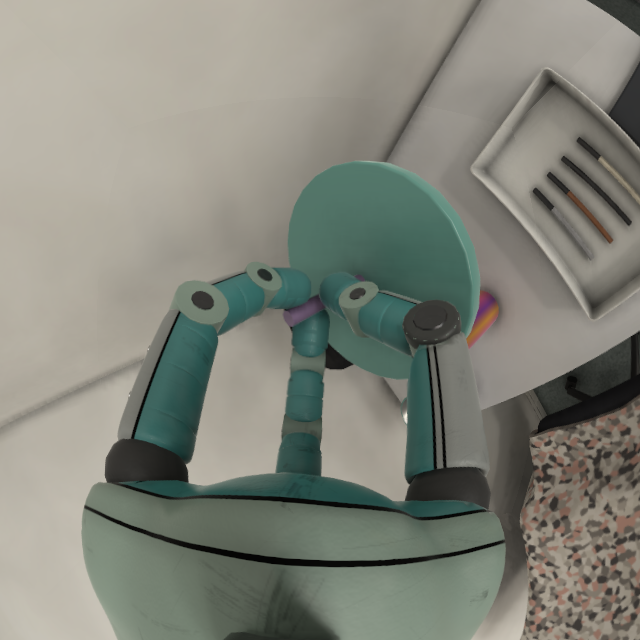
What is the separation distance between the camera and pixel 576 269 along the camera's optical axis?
308mm

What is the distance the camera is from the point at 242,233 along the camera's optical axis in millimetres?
493

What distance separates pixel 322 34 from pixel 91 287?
1.615 feet

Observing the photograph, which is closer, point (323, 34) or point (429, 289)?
point (429, 289)

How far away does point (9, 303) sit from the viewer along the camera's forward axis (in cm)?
23.8

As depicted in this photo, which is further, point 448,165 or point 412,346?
point 448,165

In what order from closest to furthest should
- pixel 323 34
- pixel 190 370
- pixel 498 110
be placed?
pixel 190 370
pixel 323 34
pixel 498 110

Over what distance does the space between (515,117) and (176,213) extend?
522mm

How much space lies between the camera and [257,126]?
313 mm

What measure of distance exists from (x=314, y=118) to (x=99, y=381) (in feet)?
2.45

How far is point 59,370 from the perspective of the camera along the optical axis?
427mm

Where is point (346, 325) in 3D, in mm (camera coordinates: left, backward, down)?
(-17, -178, 3)

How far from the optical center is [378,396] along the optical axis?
79.8 centimetres

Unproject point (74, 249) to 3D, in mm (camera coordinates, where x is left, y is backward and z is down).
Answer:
(338, -279, -97)

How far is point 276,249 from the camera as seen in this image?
1.983ft

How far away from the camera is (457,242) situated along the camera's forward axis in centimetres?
10.3

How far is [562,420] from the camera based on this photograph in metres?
0.57

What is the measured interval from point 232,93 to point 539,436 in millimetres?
1048

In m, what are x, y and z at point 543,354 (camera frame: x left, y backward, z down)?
(-0.407, -0.402, 0.063)

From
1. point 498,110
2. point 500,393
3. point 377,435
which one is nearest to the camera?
point 498,110

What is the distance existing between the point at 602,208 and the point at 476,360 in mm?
391

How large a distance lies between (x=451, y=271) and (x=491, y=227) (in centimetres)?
41.0

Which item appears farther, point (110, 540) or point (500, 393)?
point (500, 393)
